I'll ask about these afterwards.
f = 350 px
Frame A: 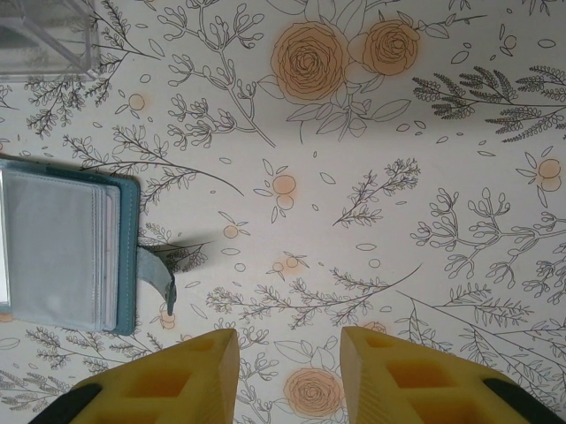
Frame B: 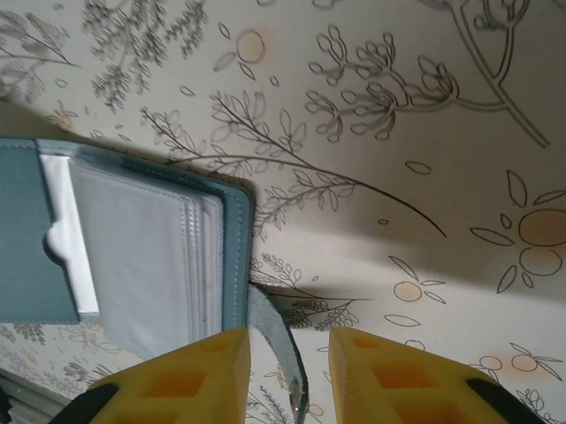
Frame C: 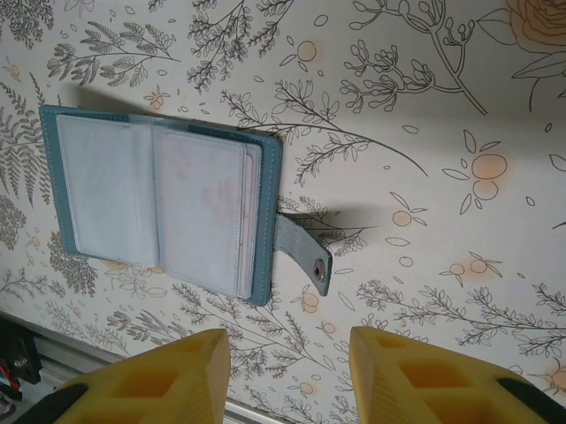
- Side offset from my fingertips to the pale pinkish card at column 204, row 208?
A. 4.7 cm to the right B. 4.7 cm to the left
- B
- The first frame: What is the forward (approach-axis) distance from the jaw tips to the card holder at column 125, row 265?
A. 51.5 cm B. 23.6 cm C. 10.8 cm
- C
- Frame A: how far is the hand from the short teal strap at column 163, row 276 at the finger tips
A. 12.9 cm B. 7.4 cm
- A
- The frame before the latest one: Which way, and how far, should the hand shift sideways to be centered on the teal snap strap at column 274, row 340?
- 0.5 cm to the left
